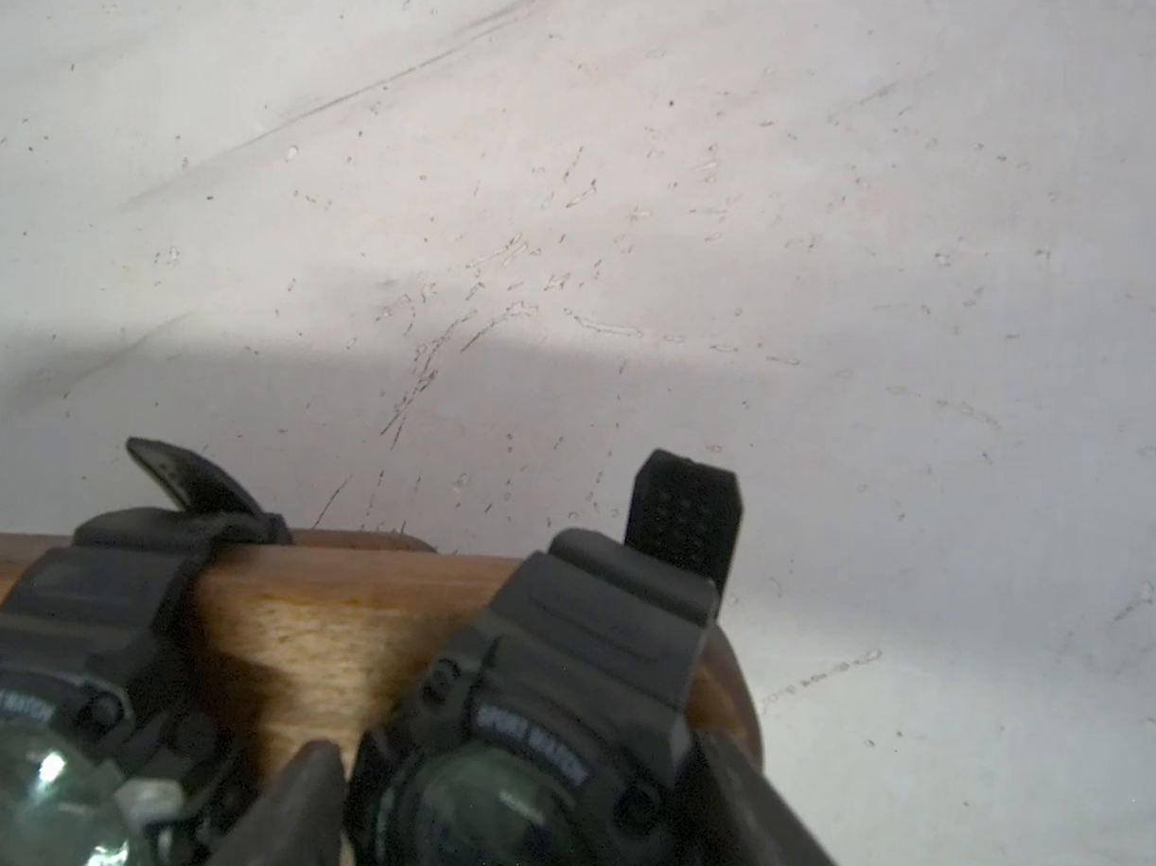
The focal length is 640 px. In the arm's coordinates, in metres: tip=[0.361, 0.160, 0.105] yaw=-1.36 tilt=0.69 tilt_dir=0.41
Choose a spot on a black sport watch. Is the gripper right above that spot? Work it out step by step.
Black sport watch: pixel (528, 796)
Going straight down, the gripper lands at: (515, 770)
Error right in the picture ~ 0.005 m
Error up in the picture ~ 0.002 m
Picture right, in the arm's axes = (cos(yaw), sin(yaw)) = (cos(-1.36), sin(-1.36)) = (0.209, -0.978)
Picture up, in the arm's axes = (-sin(yaw), cos(yaw)) = (0.978, 0.209)
Move = error right * picture right + error up * picture up = 0.005 * (0.209, -0.978) + 0.002 * (0.978, 0.209) = (0.003, -0.004) m
New position = tip + move = (0.361, 0.160) + (0.003, -0.004) = (0.364, 0.156) m
Distance to move = sqrt(0.003**2 + (-0.004)**2) = 0.005 m
Lined up (within 0.02 m)? 0.005 < 0.02, so yes
